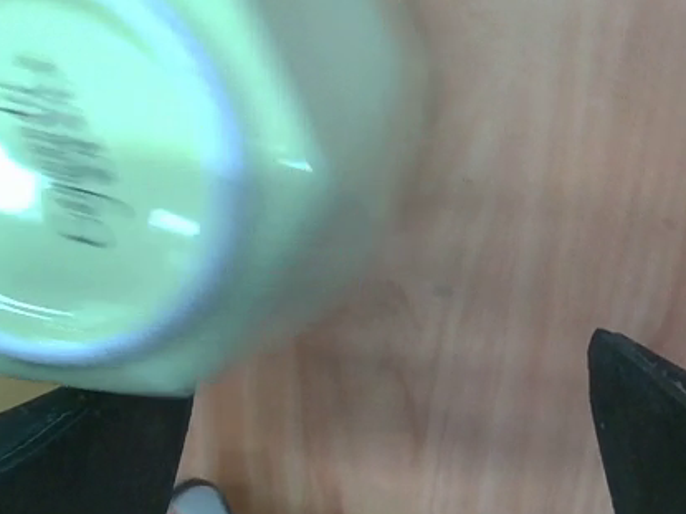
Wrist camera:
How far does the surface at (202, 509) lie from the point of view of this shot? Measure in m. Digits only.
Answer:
0.194
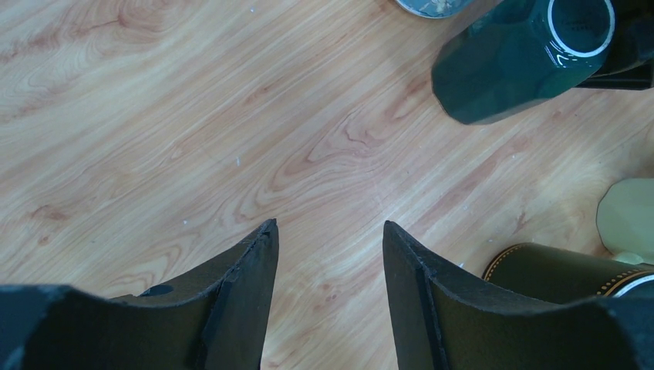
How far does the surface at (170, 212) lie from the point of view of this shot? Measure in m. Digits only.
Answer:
0.263
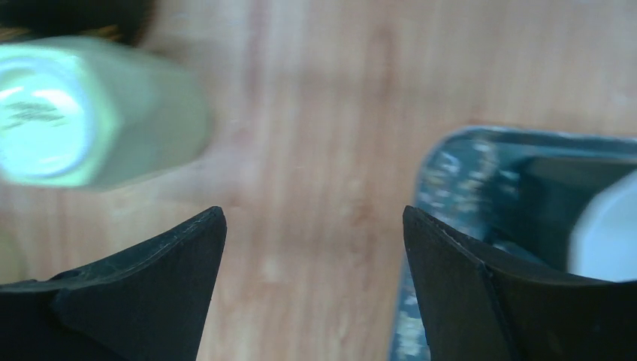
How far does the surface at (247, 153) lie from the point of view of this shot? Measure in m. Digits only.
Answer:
0.248
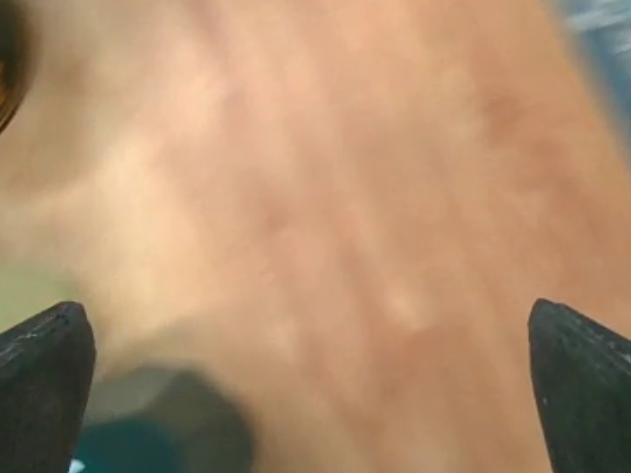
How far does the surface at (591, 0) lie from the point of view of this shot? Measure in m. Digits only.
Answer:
0.304
